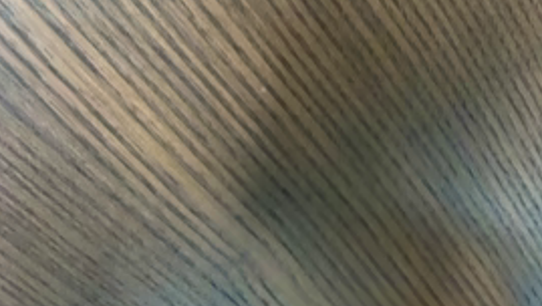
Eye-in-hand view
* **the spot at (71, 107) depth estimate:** 13cm
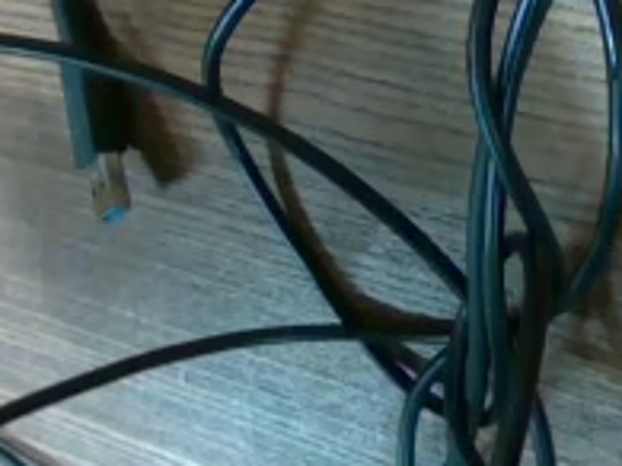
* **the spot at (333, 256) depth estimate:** 22cm
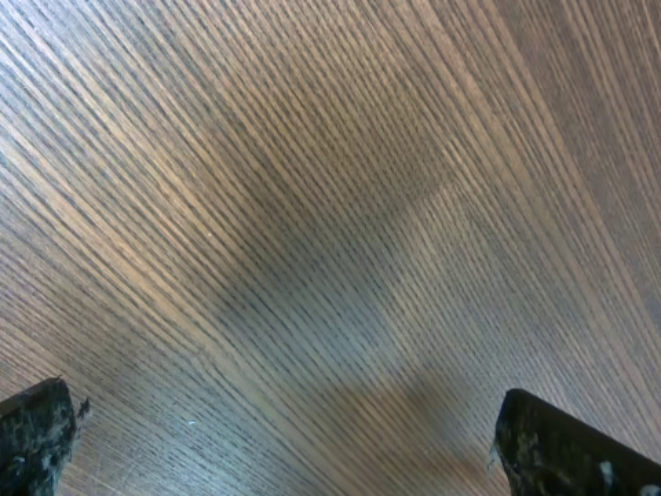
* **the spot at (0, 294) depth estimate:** 12cm
